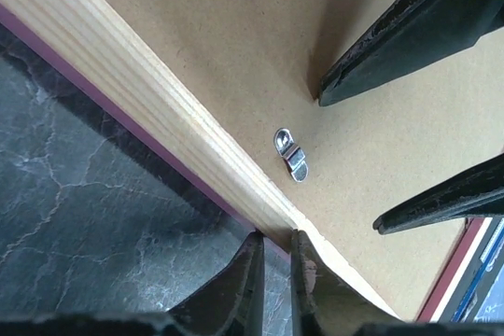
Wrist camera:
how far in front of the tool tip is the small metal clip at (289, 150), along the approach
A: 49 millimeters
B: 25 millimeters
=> B
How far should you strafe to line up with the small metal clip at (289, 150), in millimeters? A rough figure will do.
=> 5 millimeters right
